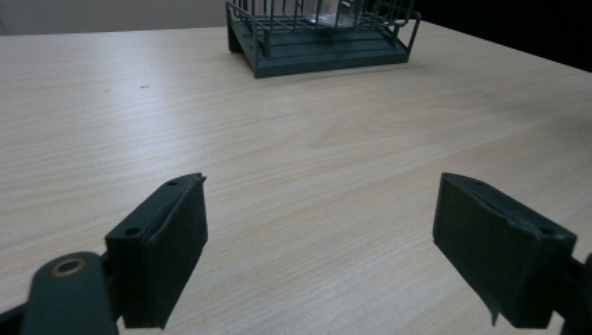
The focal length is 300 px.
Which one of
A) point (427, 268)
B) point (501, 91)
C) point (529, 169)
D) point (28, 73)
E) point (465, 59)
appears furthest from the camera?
point (465, 59)

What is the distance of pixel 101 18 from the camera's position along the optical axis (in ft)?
4.305

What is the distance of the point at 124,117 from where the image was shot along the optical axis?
0.818 ft

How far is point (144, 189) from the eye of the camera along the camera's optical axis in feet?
0.609

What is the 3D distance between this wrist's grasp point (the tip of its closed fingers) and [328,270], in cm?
6.0

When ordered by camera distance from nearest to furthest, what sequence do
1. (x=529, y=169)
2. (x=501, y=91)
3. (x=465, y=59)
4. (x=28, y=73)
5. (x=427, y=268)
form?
(x=427, y=268)
(x=529, y=169)
(x=28, y=73)
(x=501, y=91)
(x=465, y=59)

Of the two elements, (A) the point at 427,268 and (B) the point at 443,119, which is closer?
(A) the point at 427,268

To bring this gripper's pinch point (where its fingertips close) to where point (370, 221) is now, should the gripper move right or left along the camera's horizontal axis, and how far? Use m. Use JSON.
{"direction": "right", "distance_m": 0.036}

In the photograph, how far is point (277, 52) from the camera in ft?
1.180

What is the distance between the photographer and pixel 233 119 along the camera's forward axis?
0.266 metres

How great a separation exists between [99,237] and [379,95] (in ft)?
0.976

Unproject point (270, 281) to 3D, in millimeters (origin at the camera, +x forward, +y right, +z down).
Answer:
(145, -12, 54)

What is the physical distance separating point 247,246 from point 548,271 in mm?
126

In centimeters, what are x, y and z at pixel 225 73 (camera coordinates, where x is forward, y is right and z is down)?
(35.0, -8.2, -10.9)

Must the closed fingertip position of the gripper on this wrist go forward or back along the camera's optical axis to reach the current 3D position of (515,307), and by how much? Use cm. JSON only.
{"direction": "back", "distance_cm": 4.6}

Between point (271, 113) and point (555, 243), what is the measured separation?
0.241 meters

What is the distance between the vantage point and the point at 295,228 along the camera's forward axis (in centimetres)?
17.4

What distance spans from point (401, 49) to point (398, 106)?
15.6cm

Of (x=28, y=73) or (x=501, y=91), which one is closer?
(x=28, y=73)

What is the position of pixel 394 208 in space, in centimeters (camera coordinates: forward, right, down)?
(19.6, 6.3, 2.6)

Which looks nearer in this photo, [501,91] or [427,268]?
[427,268]

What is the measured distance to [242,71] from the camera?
1.176 ft

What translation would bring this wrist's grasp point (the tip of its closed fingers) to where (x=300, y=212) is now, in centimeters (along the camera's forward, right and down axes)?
(7.0, -0.7, 2.0)

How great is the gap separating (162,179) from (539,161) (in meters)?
0.310

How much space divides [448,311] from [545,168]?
0.193 m

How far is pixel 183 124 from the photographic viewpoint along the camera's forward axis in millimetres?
250

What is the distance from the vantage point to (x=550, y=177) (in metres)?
0.245
